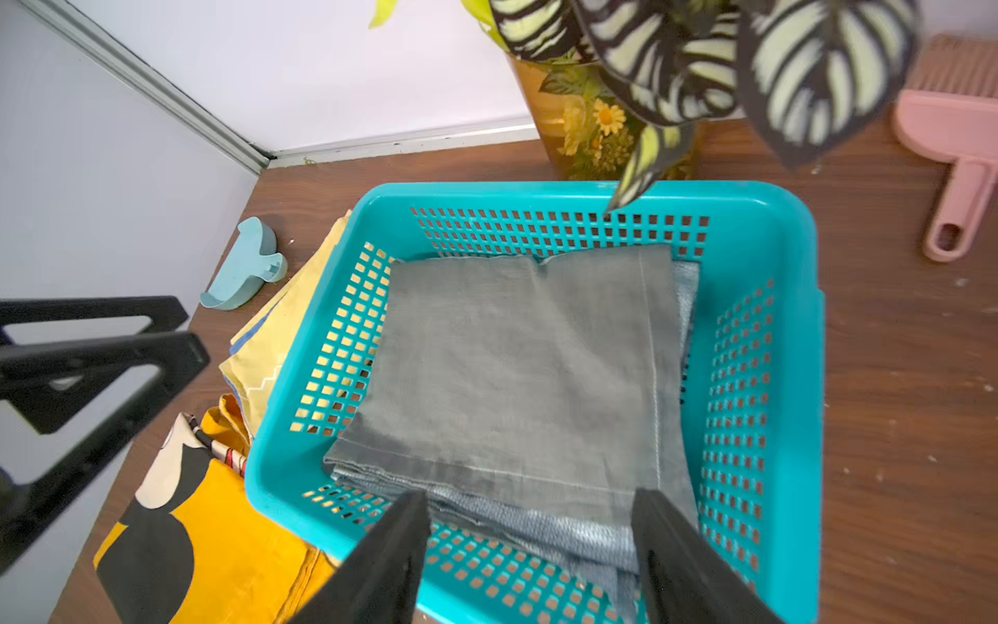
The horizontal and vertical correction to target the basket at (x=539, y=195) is 2 cm to the right and 5 cm up.
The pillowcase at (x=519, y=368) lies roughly 17 cm from the fingertips.
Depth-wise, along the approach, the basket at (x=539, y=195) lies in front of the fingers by 20 cm.
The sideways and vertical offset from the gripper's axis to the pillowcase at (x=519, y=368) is 1 cm to the right and 7 cm down.
